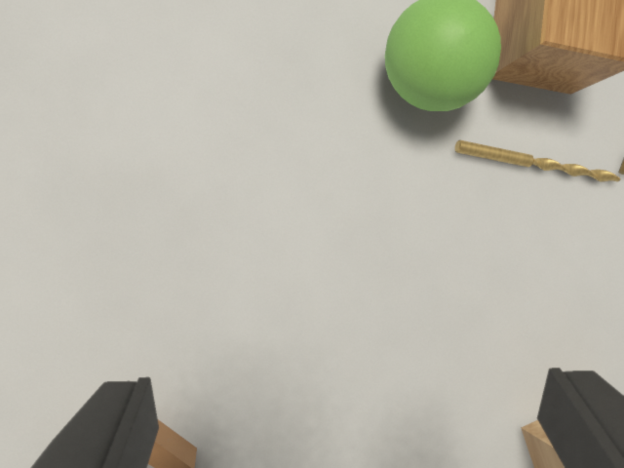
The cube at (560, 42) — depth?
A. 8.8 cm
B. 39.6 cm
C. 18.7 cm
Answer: C
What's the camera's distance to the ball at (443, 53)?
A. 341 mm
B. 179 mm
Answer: B
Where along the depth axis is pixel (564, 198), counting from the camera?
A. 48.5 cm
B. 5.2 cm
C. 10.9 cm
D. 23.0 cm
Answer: D
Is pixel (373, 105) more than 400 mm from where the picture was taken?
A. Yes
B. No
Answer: B
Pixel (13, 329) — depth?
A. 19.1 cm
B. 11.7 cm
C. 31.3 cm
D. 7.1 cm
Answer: A
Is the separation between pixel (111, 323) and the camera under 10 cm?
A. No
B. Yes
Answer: A
